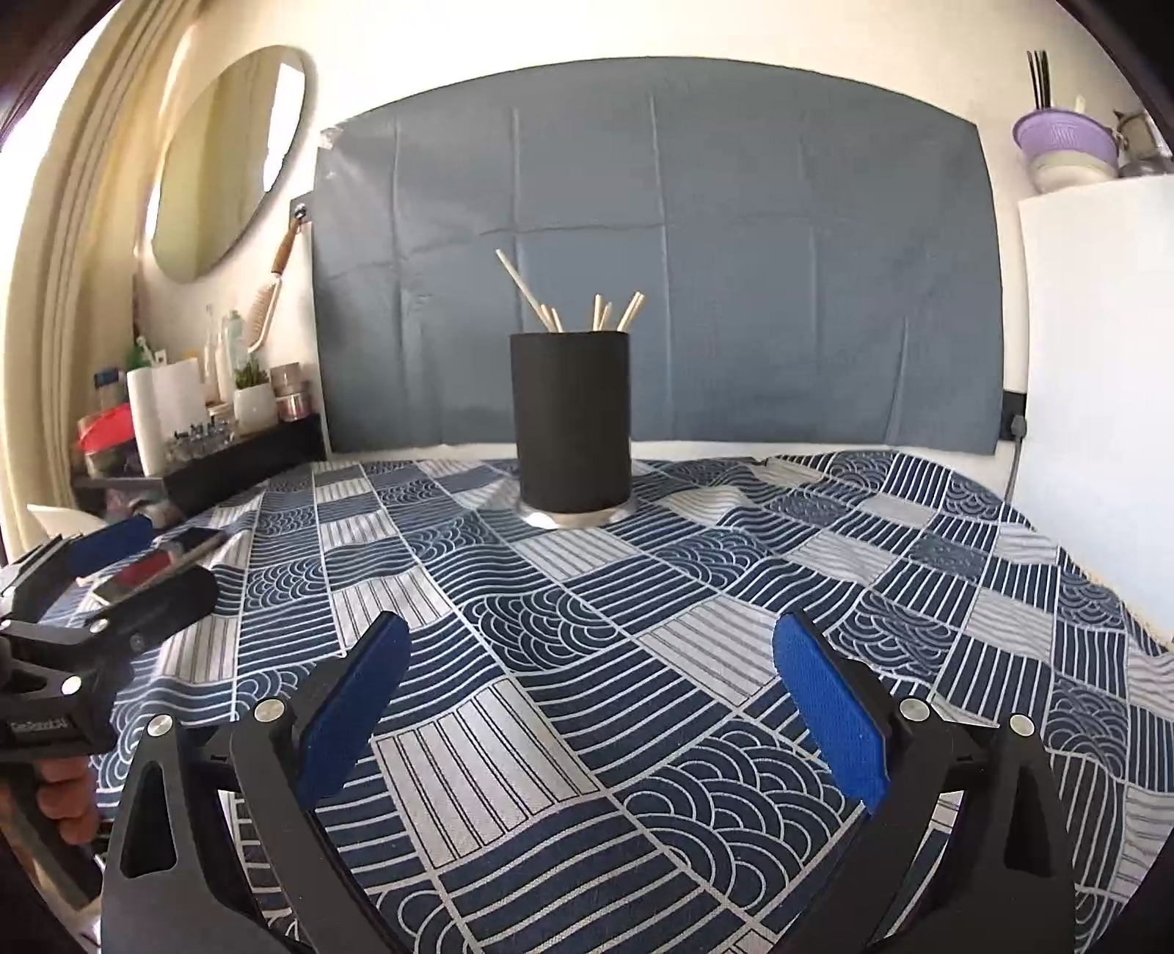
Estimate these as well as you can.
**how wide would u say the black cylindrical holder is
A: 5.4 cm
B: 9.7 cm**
B

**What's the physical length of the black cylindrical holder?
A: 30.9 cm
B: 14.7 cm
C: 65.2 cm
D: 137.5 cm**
B

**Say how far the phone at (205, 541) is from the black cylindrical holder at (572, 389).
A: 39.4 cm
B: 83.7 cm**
A

